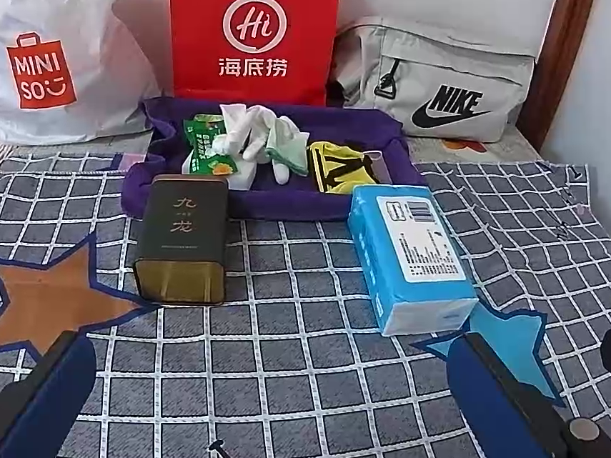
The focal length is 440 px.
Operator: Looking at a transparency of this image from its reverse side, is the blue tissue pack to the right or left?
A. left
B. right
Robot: A.
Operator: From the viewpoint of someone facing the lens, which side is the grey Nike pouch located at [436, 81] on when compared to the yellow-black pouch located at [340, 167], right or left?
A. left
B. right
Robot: A.
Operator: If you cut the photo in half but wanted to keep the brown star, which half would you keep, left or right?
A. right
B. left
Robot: B.
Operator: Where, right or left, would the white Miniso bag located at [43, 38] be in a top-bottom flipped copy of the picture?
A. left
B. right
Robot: A.
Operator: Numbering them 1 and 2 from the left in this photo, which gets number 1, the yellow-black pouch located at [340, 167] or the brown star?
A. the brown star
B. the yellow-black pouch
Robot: A.
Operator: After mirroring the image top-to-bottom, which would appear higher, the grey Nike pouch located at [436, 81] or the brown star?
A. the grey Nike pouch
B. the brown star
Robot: B.
